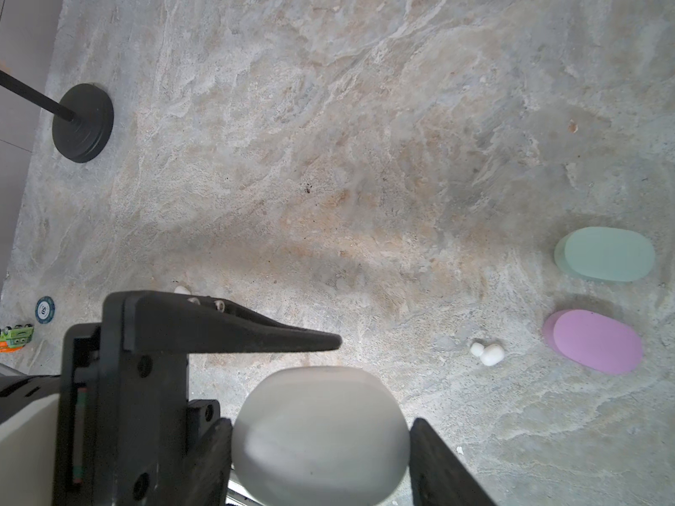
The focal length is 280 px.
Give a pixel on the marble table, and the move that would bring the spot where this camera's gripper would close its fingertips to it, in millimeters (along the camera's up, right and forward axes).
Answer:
(363, 153), offset (160, 34, 240)

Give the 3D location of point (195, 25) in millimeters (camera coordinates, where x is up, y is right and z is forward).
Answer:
(306, -207, 412)

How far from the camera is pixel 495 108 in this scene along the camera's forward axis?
0.31 m

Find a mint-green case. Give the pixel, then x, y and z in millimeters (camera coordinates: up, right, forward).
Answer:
(607, 254), at (-2, 219, 249)

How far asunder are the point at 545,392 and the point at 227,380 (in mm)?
332

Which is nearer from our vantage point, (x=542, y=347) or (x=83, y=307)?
(x=542, y=347)

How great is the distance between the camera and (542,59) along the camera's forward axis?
0.30m

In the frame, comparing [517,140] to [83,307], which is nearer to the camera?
[517,140]

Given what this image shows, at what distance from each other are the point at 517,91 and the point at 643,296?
0.21 m

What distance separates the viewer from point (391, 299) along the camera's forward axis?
11.97 inches

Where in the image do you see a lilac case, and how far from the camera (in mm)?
(596, 342), 241 mm

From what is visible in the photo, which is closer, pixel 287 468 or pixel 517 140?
pixel 287 468

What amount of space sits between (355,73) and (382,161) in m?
0.11

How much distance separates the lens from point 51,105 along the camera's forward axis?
39.3cm

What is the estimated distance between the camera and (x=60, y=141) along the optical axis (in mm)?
430

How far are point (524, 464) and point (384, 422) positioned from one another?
0.27 m

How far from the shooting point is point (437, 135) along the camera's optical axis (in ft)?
1.04

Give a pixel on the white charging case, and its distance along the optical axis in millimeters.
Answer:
(320, 429), 75 millimeters

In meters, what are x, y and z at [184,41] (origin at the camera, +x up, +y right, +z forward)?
(0.288, -0.226, 0.415)

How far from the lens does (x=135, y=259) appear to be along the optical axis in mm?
388

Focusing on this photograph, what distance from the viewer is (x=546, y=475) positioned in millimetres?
257

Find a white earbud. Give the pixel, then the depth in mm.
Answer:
(487, 352), 270 mm
